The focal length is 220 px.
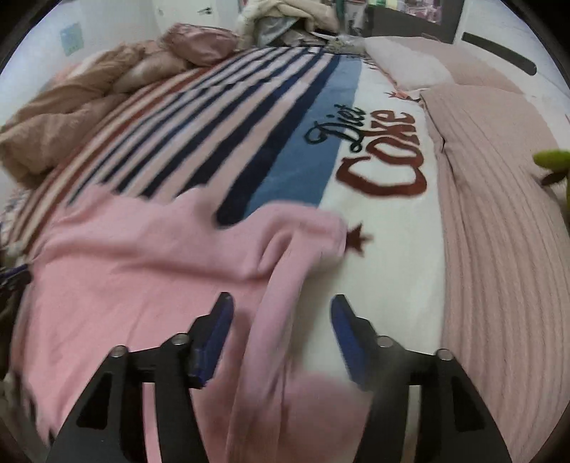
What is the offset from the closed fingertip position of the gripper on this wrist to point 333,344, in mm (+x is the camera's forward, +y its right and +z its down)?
(7, 36, 34)

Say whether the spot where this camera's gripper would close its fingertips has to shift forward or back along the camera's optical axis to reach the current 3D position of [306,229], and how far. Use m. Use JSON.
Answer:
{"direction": "forward", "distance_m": 0.037}

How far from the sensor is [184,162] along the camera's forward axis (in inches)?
10.44

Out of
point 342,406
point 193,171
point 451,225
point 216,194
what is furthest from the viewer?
point 193,171

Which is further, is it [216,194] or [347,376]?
[216,194]

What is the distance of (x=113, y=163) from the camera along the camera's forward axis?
30.0 centimetres

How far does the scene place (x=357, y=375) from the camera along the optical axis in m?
0.070

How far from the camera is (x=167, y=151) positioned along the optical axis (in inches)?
11.40

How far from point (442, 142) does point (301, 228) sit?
0.803 ft

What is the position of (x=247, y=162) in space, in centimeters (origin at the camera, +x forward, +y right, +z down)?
(24.6, -3.7, -9.4)

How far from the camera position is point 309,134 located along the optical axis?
10.52 inches

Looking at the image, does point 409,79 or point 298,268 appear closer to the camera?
point 298,268

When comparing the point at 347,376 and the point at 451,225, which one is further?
the point at 451,225

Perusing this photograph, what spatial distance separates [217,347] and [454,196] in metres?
0.238

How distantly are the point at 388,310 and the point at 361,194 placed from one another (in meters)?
0.114

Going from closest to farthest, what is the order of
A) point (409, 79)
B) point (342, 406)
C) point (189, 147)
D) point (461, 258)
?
point (342, 406)
point (461, 258)
point (189, 147)
point (409, 79)

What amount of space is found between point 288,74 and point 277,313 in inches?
21.71

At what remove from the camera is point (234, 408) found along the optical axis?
0.101 metres

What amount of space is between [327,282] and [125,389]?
145mm

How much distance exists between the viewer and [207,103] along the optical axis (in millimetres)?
373

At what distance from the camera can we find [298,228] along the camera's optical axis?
167 millimetres

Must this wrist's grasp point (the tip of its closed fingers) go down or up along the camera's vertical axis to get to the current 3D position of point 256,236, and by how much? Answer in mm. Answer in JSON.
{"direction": "up", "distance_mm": 41}

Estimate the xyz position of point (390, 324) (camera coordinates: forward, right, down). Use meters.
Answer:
(0.137, 0.081, 0.059)

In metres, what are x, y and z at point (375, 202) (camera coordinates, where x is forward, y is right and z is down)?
(0.194, 0.092, -0.039)

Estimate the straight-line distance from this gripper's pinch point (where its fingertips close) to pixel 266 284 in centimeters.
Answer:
2.8

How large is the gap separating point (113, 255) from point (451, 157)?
0.393 meters

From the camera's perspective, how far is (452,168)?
179mm
